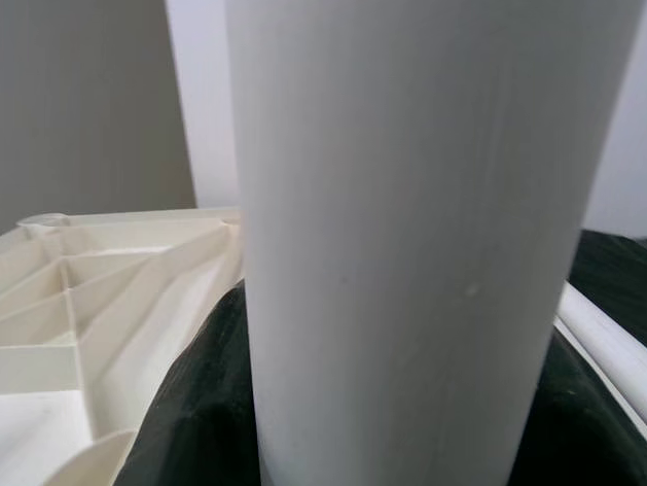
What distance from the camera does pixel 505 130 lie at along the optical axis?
0.04m

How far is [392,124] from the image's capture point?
0.04 meters

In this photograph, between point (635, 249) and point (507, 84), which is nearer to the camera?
point (507, 84)

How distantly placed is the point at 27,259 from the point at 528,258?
42.2 centimetres

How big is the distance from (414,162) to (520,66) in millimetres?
14

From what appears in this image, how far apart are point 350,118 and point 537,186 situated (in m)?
0.02

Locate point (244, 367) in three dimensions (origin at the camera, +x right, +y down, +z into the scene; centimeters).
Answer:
(-1.2, 1.8, 6.1)

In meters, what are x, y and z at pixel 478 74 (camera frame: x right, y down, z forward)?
(0.016, -0.017, 0.042)

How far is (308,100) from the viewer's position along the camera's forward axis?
46 mm

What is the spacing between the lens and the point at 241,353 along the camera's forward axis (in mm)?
63

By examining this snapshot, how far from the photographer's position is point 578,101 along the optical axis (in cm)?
4.5

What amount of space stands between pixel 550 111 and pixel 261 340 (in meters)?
0.04

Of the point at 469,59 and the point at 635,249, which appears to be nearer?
the point at 469,59

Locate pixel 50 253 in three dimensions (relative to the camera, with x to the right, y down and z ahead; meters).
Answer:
(-0.249, 0.010, 0.379)

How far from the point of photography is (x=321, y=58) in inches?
1.74

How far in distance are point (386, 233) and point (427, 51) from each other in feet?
0.06

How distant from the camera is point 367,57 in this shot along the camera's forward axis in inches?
1.68

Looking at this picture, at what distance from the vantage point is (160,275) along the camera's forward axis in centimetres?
35.4

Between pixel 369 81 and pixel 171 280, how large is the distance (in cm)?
34.3

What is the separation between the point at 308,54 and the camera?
45mm
